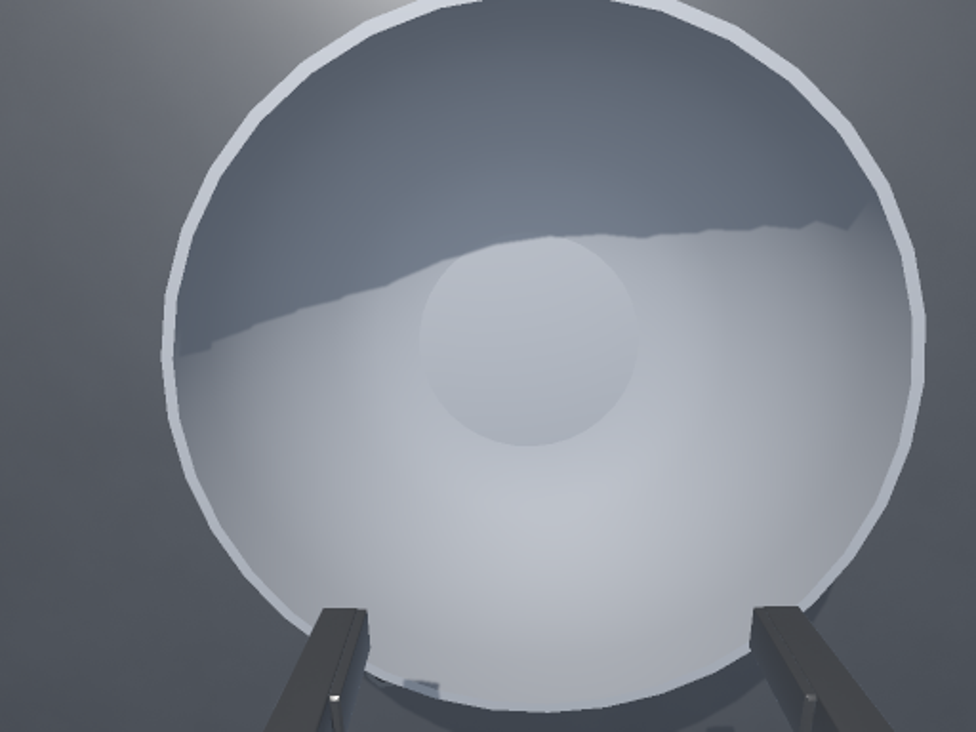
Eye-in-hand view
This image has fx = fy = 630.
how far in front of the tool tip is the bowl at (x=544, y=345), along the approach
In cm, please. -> Approximately 11.1 cm.
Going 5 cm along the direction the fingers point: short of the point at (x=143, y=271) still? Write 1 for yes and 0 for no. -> 1
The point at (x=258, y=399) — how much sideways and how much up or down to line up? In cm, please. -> 8.5 cm left and 1.9 cm up, then it's aligned.
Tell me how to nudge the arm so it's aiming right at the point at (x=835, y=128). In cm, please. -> You'd go 6.2 cm right and 9.3 cm up.
